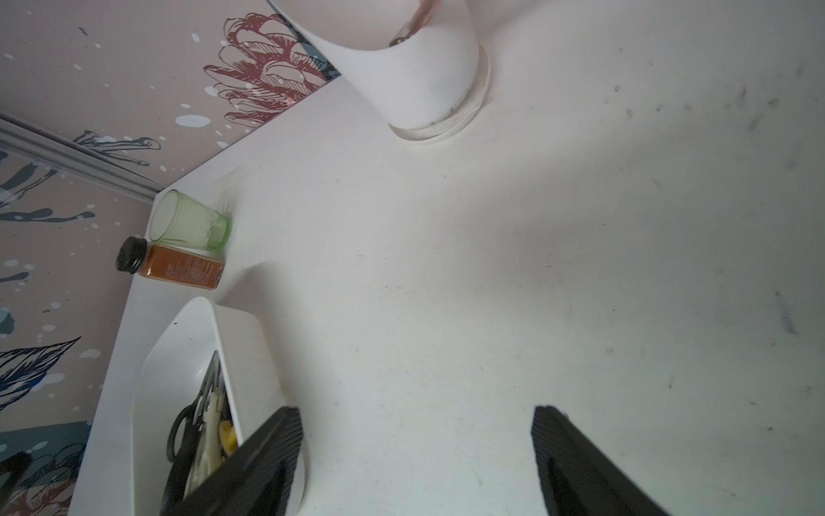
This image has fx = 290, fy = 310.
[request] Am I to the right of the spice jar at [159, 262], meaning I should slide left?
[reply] yes
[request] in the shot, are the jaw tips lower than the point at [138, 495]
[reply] no
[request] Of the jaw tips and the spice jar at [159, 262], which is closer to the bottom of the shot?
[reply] the jaw tips
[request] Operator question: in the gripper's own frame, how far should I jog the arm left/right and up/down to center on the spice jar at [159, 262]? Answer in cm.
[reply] 33 cm to the left, 9 cm down
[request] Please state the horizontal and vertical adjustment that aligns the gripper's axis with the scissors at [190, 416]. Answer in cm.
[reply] 25 cm to the left, 21 cm down
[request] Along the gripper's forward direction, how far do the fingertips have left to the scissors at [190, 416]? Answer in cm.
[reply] 15 cm
